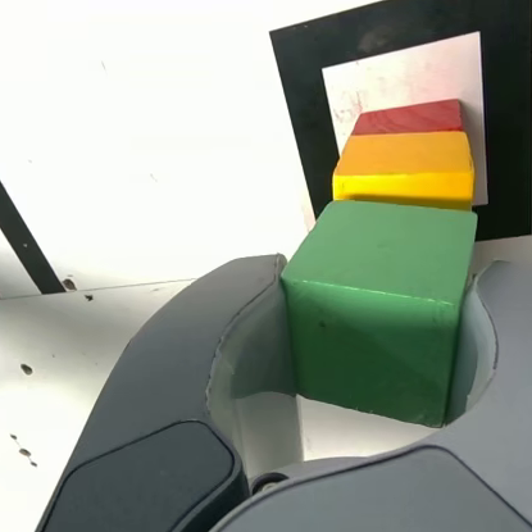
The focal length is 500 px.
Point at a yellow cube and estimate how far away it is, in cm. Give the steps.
Pixel: (405, 171)
Edges: (339, 161), (473, 171)
Apparent size = sqrt((473 - 339)^2 + (171 - 161)^2) = 134 px
Actual size ≈ 4.0 cm
Depth = focal length * actual size / apparent size = 500 * 4.0 / 134 = 14.9 cm
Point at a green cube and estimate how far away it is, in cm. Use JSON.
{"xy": [381, 313], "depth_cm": 10.4}
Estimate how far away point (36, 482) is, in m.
0.47
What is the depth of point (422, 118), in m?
0.19
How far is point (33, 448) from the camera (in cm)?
43.5
